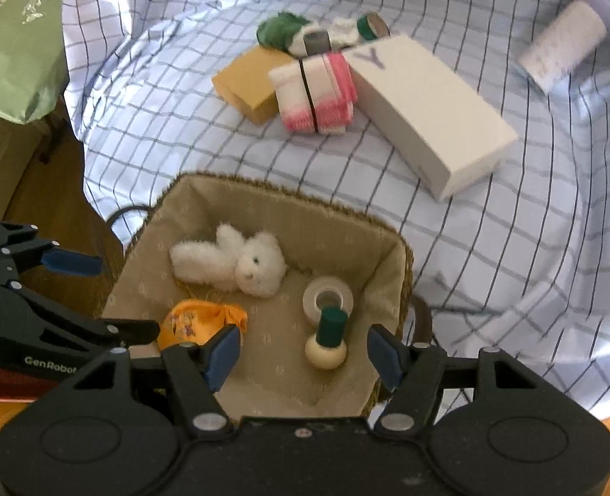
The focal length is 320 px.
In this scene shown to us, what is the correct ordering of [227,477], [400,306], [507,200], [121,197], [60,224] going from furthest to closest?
[60,224] → [121,197] → [507,200] → [400,306] → [227,477]

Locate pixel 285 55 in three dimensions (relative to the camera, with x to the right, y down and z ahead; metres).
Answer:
(-0.023, -0.225, 0.325)

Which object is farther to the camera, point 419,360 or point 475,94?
point 475,94

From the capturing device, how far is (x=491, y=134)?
23.4 cm

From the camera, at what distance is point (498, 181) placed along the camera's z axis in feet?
0.880

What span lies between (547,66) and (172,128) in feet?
1.557

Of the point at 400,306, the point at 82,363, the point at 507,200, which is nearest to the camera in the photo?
the point at 82,363

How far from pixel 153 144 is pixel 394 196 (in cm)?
29.4

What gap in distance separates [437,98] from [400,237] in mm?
136

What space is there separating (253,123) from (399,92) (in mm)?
164

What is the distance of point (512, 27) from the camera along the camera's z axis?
0.999ft

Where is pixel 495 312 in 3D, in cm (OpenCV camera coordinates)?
(17.2, 5.7, 24.7)

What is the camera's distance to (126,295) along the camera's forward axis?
0.252 meters

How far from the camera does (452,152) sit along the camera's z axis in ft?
0.768

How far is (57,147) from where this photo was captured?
1.270 m

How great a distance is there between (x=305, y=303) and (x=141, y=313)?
15.7 cm

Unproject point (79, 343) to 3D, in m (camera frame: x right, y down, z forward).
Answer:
(-0.106, 0.044, 0.118)

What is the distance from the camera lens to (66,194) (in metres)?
1.156

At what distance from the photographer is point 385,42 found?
28.9 centimetres

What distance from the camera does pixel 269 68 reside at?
322 mm

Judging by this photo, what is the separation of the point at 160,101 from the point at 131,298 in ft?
0.909

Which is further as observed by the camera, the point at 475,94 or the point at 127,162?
the point at 127,162

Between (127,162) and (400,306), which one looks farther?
(127,162)
